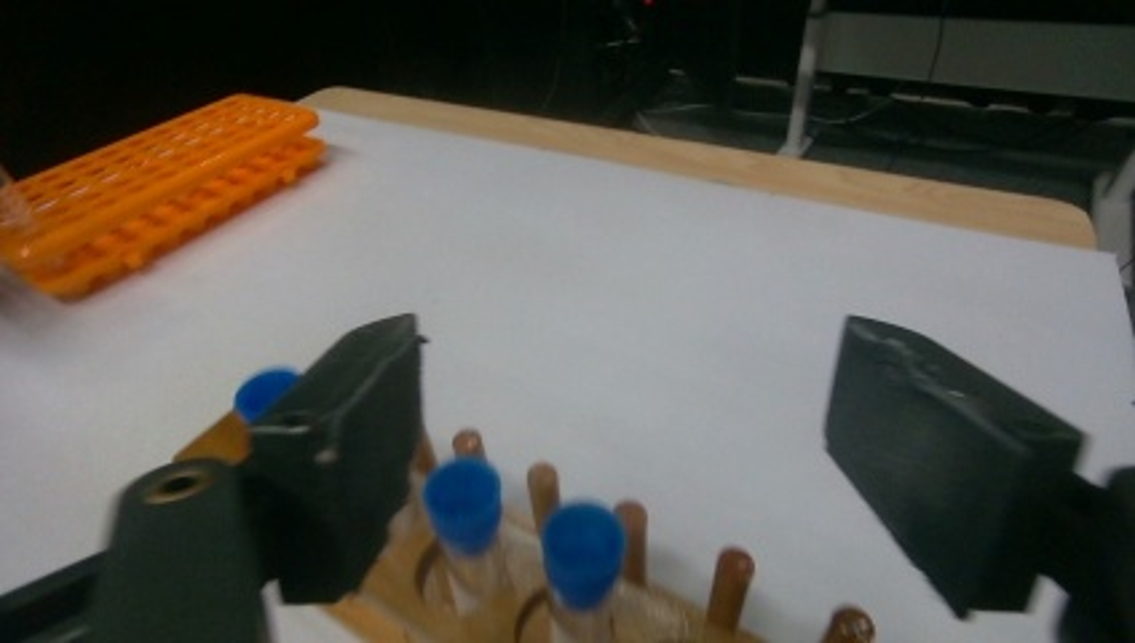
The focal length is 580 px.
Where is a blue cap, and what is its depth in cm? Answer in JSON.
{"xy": [584, 539], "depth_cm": 11.3}
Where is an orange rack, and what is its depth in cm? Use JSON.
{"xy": [140, 194], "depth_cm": 41.1}
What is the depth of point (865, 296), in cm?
33.4
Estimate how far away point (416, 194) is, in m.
0.473
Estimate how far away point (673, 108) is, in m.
2.063
